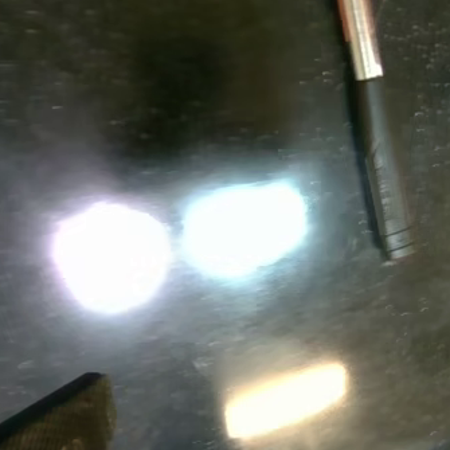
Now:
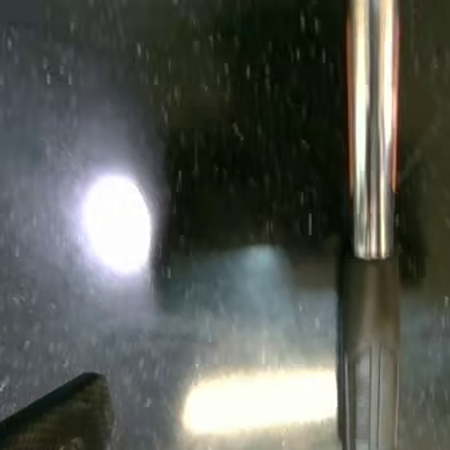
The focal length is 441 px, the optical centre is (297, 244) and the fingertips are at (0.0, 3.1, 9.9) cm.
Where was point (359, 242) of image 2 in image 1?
[361, 69]
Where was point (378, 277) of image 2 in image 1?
[378, 90]
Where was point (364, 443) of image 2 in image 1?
[392, 221]
